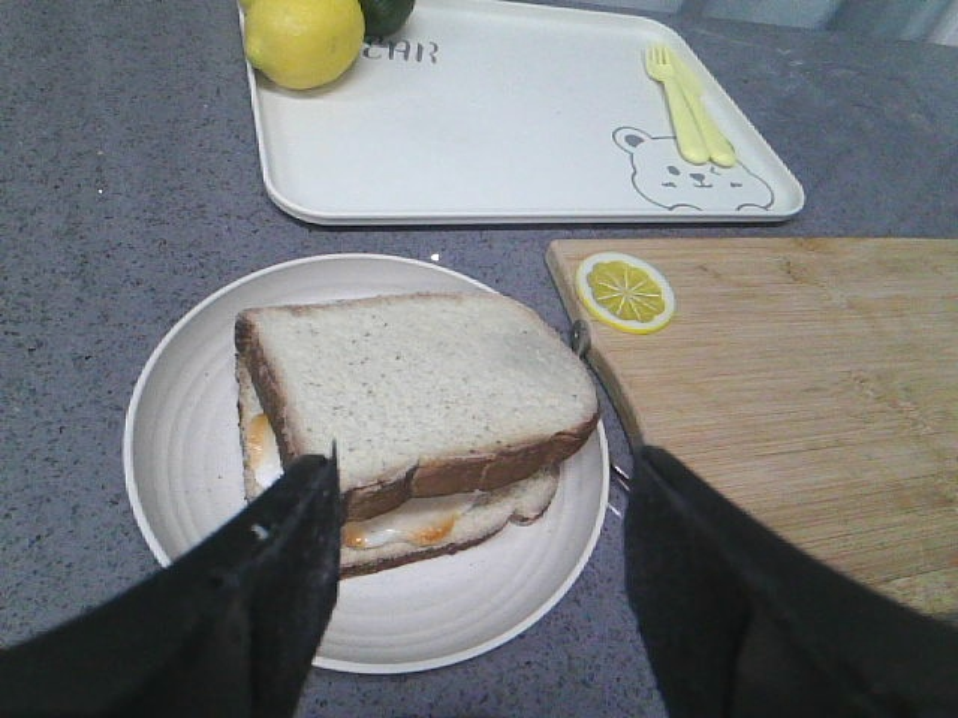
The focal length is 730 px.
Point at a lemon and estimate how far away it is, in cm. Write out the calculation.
Position in the image: (304, 38)
Endpoints: (244, 45), (361, 45)
Size in pixels = 361 - 244 = 117 px
Physical size ~ 7.3 cm
Distance from the camera = focal length * physical size / size in pixels = 730 * 7.3 / 117 = 45.5 cm
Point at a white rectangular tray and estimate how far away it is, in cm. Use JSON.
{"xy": [494, 135], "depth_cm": 51.1}
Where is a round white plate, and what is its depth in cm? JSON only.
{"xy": [180, 449], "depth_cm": 29.8}
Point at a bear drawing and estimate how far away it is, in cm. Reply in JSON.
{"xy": [693, 172], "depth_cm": 53.8}
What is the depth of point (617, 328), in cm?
39.3
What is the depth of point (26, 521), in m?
0.274
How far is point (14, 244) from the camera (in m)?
0.355
